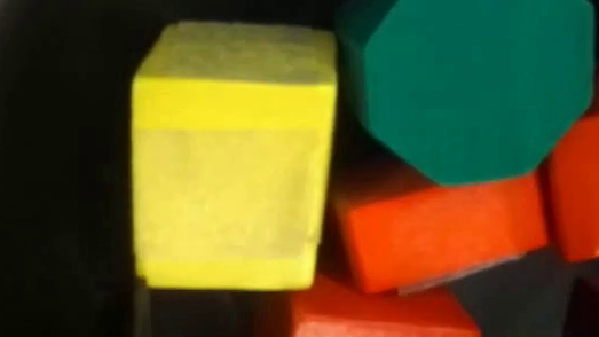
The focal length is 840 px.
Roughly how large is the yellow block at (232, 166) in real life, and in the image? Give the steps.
Physical span ≈ 4.9 cm
Endpoints: (231, 288), (235, 24)
Span in the image = √((235 - 231)² + (288 - 24)²) = 264 px
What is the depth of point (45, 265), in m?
0.153
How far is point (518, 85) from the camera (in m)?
0.139
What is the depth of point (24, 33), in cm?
12.9
